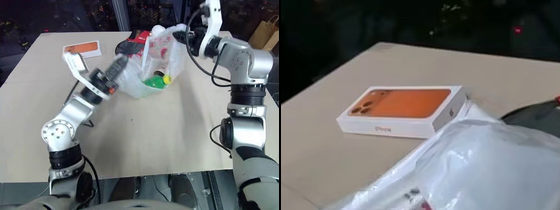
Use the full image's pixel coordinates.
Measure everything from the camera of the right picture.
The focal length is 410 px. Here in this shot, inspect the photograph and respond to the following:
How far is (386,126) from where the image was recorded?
1.857 ft

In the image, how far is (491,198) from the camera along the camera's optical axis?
0.07 m

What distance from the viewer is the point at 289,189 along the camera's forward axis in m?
0.55

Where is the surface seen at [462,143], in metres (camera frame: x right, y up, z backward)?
(0.008, -0.008, -0.083)

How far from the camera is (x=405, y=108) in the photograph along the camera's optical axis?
57.1cm

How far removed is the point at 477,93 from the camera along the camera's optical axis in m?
0.60

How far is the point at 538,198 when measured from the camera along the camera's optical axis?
0.07 meters

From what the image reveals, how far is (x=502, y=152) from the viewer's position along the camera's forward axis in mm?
78

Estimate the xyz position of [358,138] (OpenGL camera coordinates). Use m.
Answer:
(-0.090, -0.050, -0.600)

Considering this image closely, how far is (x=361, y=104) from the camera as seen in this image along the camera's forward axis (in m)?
0.63

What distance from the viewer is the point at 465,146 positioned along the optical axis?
8.1 centimetres
